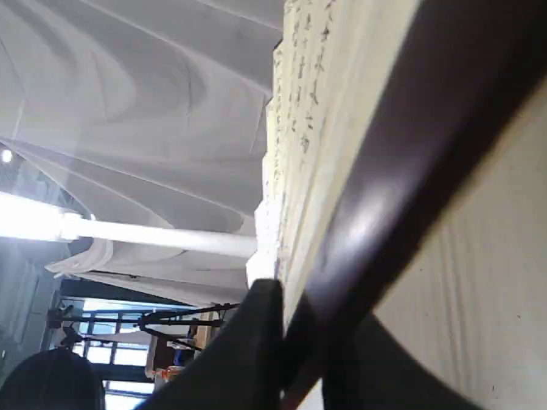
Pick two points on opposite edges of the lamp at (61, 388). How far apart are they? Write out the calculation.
True span ≈ 63.2 cm
Opposite edges: (1, 387), (103, 390)
Span in pixels = √((103 - 1)² + (390 - 387)²) = 102 px
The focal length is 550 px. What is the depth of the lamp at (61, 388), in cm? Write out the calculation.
Depth = focal length × true span / span in pixels = 550 × 63.2 / 102 = 340.8 cm
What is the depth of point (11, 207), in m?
0.51
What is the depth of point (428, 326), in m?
0.39
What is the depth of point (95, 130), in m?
2.03
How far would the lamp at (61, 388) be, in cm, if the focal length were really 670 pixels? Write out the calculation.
Depth = focal length × true span / span in pixels = 670 × 63.2 / 102 = 415.1 cm
